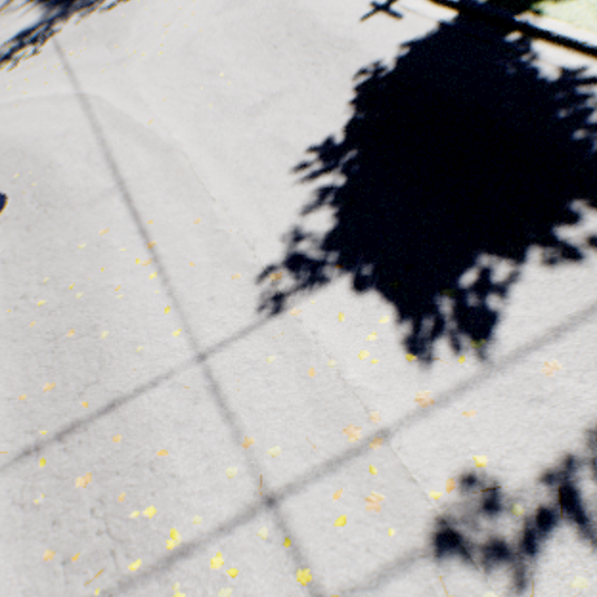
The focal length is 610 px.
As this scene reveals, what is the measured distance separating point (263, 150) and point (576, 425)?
543 centimetres

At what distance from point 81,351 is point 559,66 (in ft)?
20.4

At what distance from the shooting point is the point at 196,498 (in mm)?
4731

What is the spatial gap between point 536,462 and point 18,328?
19.4 ft

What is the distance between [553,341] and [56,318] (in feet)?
17.5

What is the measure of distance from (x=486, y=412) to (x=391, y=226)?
94.7 inches

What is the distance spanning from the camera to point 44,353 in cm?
671

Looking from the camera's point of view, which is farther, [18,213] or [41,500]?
[18,213]

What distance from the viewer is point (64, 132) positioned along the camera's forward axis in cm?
1102

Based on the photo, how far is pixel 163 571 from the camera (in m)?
4.38

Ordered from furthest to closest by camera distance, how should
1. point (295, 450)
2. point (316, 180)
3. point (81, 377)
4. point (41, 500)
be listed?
point (316, 180), point (81, 377), point (41, 500), point (295, 450)

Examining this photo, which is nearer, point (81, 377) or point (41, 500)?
point (41, 500)

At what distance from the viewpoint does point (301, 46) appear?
10.1 m

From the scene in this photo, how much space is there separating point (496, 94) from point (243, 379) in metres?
4.50

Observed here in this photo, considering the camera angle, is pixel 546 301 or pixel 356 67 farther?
pixel 356 67

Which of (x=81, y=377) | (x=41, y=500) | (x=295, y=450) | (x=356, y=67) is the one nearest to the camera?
(x=295, y=450)

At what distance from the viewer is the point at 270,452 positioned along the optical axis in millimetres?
4818

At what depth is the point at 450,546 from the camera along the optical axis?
3898mm

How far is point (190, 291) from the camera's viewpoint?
6.61 metres

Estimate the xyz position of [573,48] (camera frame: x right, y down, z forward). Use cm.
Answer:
(312, -283, 744)

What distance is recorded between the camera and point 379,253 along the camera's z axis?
6.06 meters

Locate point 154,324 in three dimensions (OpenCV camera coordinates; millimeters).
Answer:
(-1554, 296, 6430)

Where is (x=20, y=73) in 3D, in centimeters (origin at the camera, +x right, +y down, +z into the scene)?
(-666, -529, 1460)
